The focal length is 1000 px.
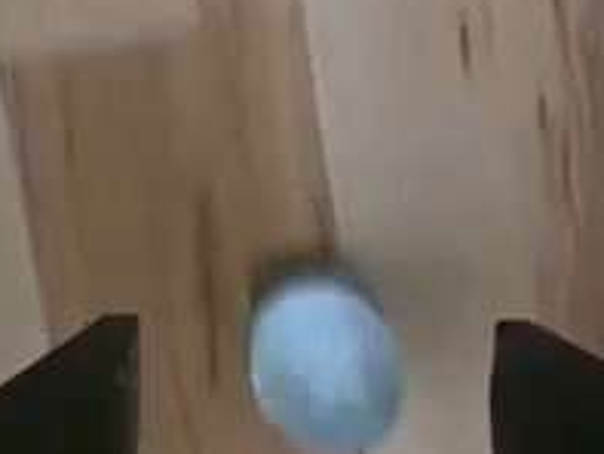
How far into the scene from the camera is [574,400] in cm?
8.5

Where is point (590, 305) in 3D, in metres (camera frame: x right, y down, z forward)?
(0.042, 0.011, 0.150)

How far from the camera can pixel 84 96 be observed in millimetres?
139

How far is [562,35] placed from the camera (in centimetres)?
14.4

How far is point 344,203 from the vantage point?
0.144m

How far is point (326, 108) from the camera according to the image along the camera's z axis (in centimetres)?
14.2

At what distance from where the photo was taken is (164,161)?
141 millimetres

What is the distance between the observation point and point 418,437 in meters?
0.150

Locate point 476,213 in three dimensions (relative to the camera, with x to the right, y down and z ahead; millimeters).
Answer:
(25, -2, 146)

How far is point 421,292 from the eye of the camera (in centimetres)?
14.7

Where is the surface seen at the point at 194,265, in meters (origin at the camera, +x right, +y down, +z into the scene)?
(-0.016, 0.005, 0.144)

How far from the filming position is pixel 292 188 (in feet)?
0.470

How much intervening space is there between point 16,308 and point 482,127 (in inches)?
2.84
